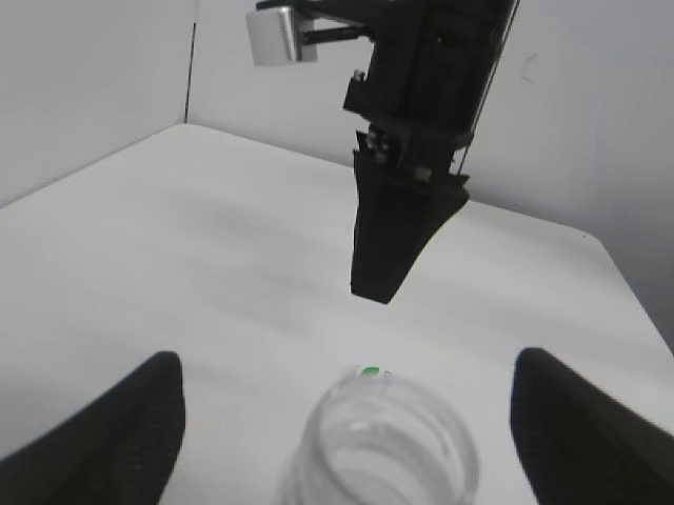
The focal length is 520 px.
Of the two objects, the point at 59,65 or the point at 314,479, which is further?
the point at 59,65

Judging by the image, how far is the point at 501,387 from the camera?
353 millimetres

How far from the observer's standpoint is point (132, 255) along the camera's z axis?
1.313 feet

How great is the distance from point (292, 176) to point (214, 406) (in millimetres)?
375

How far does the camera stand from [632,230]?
0.724 m

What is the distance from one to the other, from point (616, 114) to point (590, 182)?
9.3 cm

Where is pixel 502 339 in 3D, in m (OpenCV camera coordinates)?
(0.130, 0.082, 0.409)

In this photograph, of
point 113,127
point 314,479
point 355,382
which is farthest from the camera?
point 113,127

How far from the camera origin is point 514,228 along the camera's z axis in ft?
2.080

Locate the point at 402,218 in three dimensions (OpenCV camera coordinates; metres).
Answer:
(0.031, -0.008, 0.242)

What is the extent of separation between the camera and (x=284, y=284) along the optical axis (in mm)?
406

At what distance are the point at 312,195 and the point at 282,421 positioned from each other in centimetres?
33.3

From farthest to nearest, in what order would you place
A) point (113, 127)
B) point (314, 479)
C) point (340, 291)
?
point (113, 127), point (340, 291), point (314, 479)

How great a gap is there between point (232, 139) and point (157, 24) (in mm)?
158

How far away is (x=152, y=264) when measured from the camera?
39.5 cm

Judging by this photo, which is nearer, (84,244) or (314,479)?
(314,479)

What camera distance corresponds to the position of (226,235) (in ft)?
1.497

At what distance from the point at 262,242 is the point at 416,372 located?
184 mm

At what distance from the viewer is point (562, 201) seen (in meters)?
0.722

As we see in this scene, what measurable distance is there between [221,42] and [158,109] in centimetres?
12.3

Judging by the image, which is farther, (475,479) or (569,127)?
(569,127)

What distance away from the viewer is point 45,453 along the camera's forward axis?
7.1 cm

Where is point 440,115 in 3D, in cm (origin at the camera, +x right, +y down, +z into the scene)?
(4.4, -5.2, 22.3)
